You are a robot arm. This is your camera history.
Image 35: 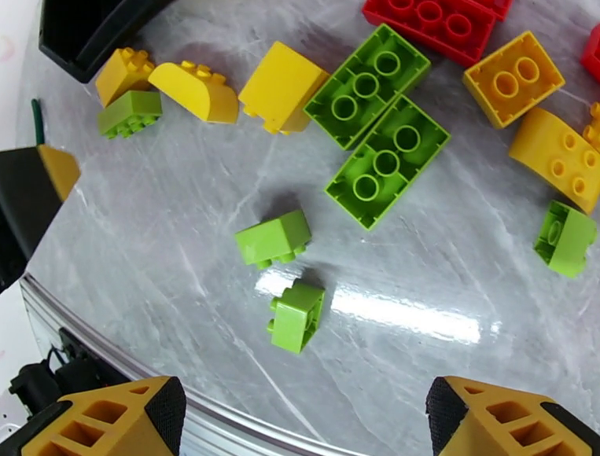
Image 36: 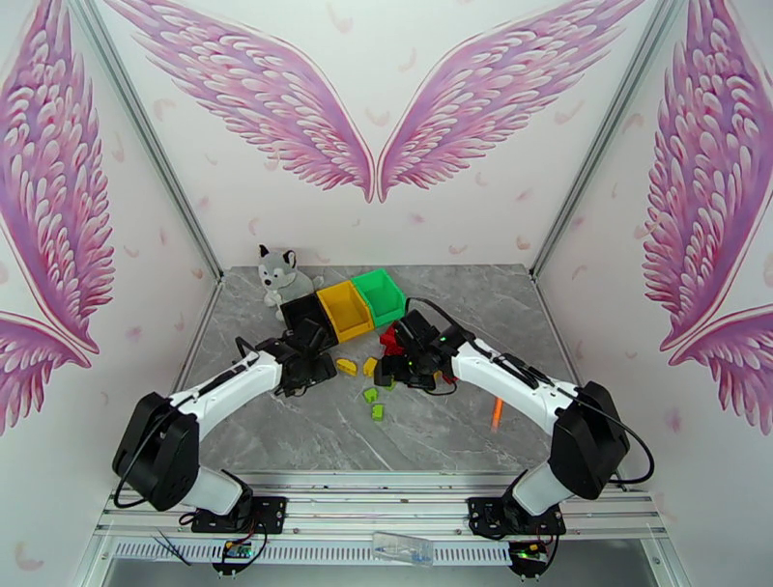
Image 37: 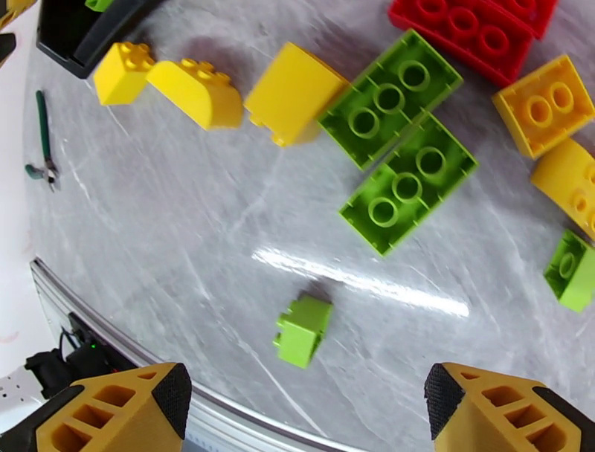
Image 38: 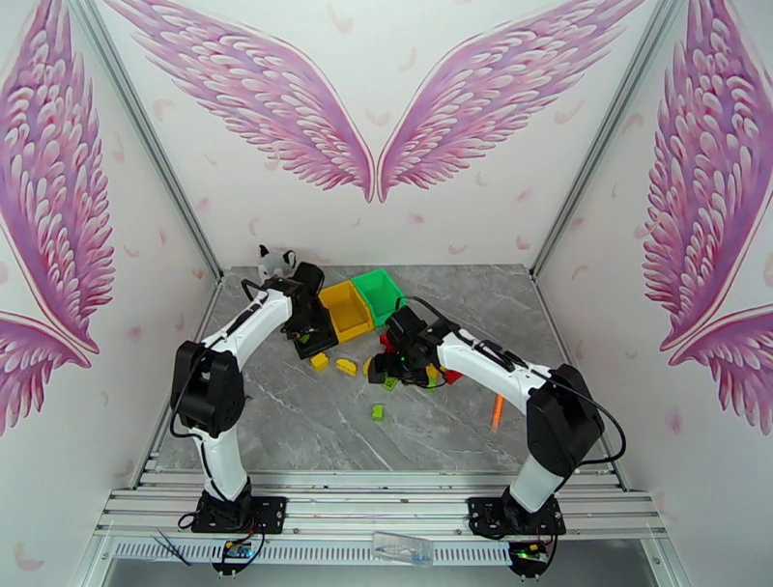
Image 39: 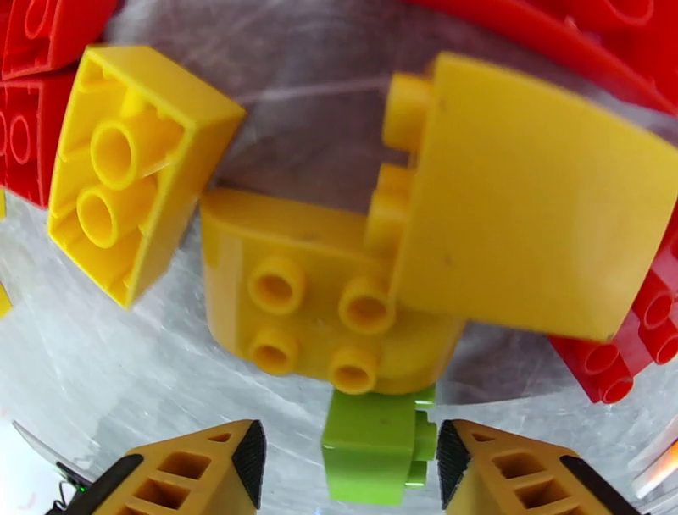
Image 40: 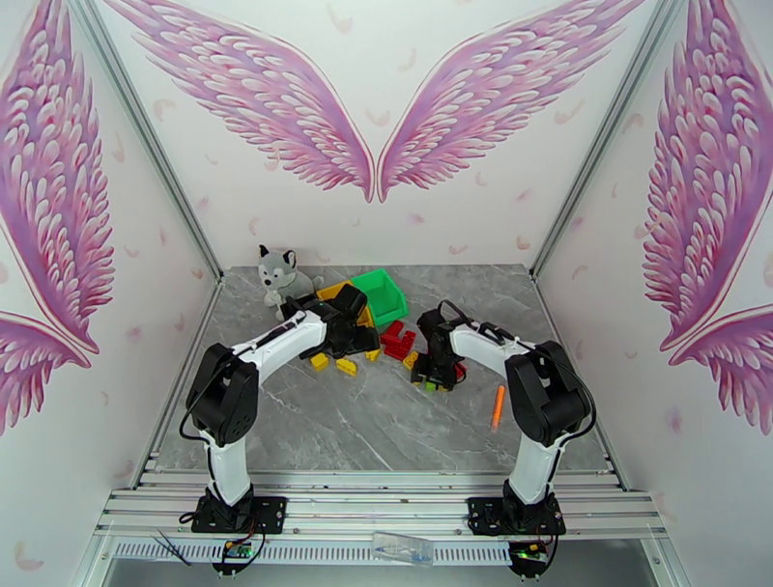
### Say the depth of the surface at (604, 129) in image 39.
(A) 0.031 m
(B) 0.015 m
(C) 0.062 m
(A) 0.031 m

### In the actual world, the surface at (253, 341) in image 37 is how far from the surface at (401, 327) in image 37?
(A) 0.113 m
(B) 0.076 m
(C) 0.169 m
(A) 0.113 m

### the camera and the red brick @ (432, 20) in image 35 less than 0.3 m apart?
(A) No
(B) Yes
(B) Yes

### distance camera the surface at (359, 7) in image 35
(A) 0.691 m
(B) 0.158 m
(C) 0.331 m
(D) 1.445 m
(B) 0.158 m

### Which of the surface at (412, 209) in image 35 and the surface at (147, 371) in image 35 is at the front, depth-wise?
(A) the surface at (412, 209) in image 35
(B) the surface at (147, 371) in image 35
(A) the surface at (412, 209) in image 35

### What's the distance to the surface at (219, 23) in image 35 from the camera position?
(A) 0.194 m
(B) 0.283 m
(A) 0.194 m

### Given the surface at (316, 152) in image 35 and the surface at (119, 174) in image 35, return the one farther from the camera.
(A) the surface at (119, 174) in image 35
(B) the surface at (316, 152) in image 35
(A) the surface at (119, 174) in image 35

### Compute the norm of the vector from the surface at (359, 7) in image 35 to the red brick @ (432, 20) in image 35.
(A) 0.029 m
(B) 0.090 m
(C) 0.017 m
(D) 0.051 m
(D) 0.051 m

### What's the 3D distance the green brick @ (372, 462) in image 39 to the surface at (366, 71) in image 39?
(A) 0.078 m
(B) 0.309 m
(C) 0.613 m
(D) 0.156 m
(A) 0.078 m

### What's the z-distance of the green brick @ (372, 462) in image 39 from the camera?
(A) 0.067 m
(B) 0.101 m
(A) 0.067 m

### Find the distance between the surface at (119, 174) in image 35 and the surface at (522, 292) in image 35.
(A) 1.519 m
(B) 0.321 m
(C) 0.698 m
(B) 0.321 m

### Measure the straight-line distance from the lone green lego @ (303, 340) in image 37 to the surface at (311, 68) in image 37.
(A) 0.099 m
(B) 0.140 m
(B) 0.140 m

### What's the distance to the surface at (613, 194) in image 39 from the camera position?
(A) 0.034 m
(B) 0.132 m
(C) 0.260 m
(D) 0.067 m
(A) 0.034 m

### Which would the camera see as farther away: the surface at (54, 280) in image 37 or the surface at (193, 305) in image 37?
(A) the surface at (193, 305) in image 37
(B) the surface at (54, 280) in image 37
(B) the surface at (54, 280) in image 37

